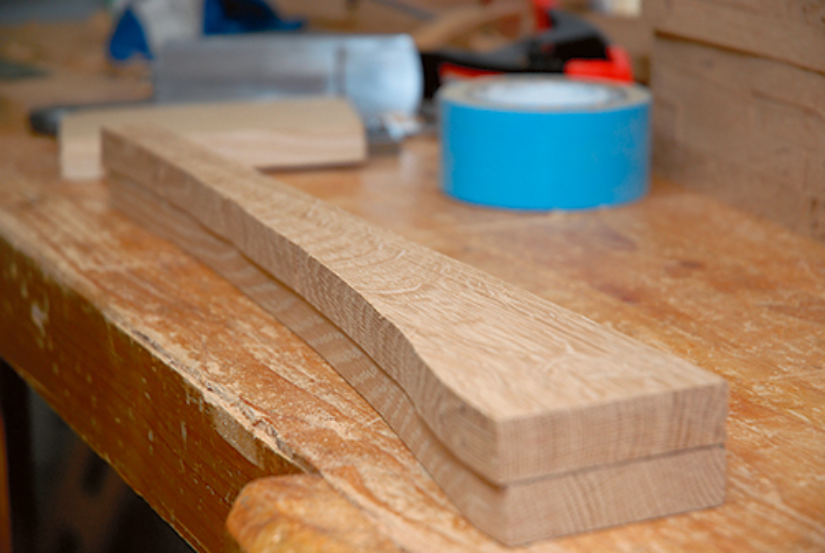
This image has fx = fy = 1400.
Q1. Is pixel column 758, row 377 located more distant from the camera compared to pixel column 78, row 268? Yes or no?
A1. no

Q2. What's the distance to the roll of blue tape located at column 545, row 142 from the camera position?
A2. 81.4 cm

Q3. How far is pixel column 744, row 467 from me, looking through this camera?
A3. 56.8 cm

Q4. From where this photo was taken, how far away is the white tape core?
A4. 86.9 cm

